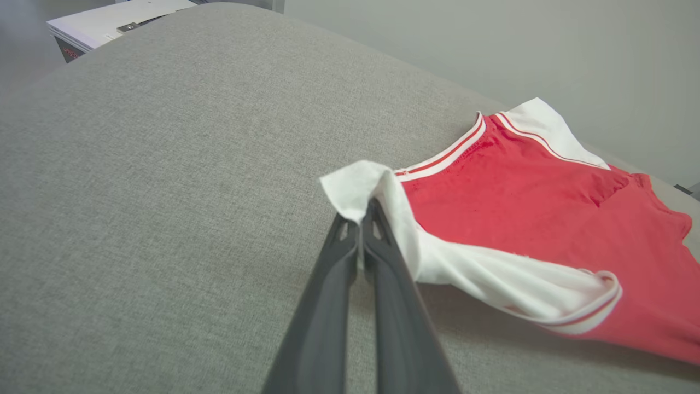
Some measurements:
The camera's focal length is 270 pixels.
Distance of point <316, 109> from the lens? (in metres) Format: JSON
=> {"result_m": 0.26}
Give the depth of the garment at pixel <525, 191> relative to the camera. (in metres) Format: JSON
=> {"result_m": 0.27}
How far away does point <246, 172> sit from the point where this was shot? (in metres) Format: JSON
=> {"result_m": 0.20}
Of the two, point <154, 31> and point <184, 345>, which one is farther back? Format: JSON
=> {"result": "point <154, 31>"}
